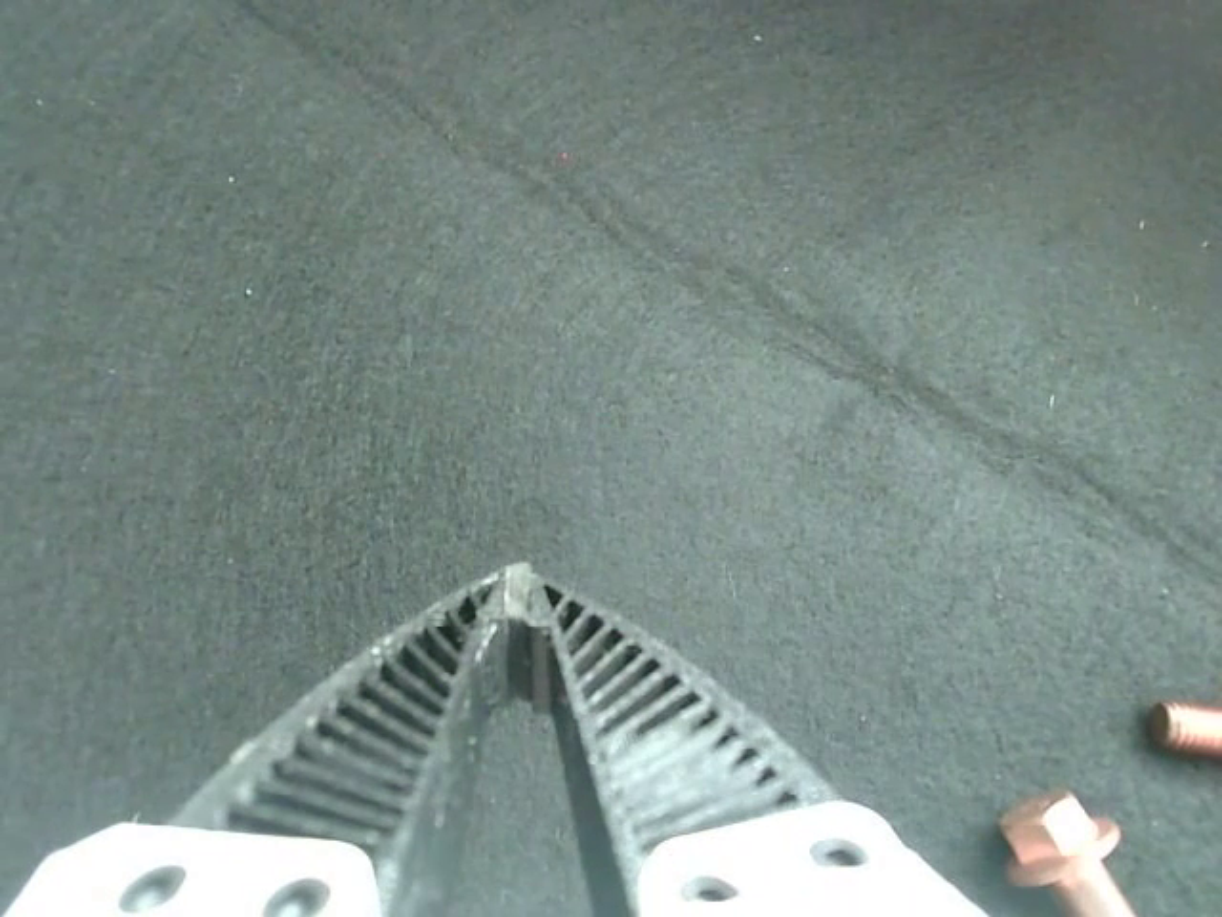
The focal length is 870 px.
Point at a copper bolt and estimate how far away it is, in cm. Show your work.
Pixel: (1058, 845)
Endpoints: (1009, 869), (1109, 851)
Size in pixels = √((1109 - 1009)² + (869 - 851)²) = 102 px
Actual size ≈ 1.6 cm
Depth = focal length · actual size / size in pixels = 870 · 1.6 / 102 = 13.6 cm
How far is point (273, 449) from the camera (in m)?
0.182
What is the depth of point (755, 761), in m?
0.090
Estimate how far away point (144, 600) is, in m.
0.167
